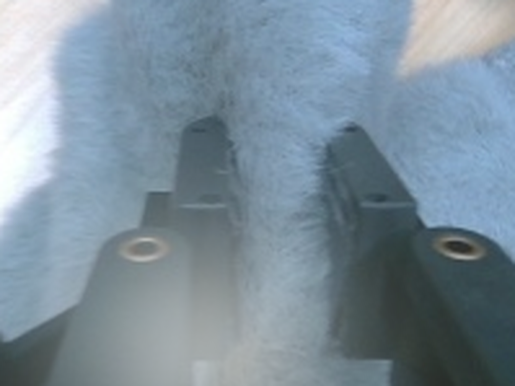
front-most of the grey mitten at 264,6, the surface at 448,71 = The grey mitten at 264,6
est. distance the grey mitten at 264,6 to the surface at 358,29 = 0.018 m
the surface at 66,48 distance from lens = 0.189 m
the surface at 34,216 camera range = 0.171 m
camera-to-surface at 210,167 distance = 0.092 m
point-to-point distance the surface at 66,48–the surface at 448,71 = 0.133 m
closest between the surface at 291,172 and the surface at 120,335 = The surface at 120,335
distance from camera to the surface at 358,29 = 0.108 m
